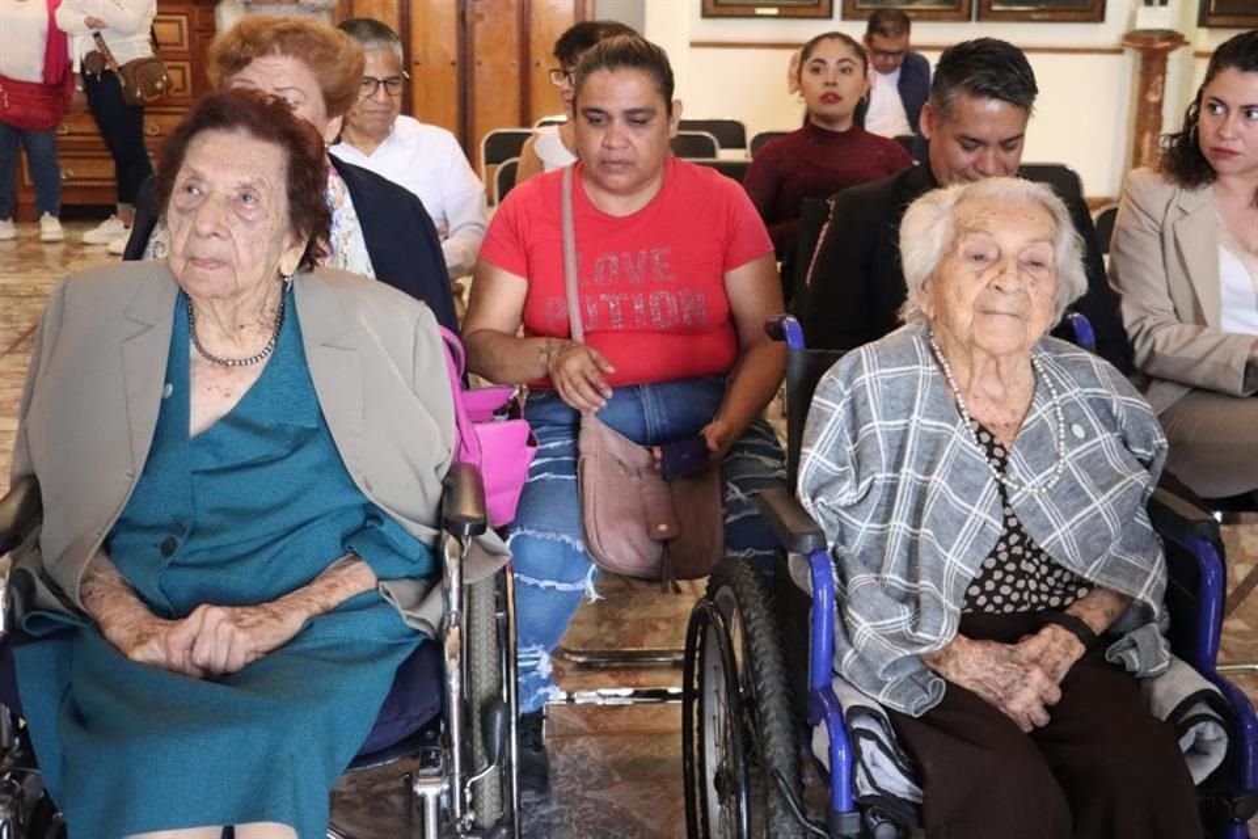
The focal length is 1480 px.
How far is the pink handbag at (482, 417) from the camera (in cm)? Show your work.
Endpoints: (443, 327), (500, 529)
Real size ≈ 31.9 cm
Apparent size = √((500 - 443)² + (529 - 327)²) = 210 px
Depth = focal length · real size / apparent size = 1480 · 31.9 / 210 = 224.8 cm
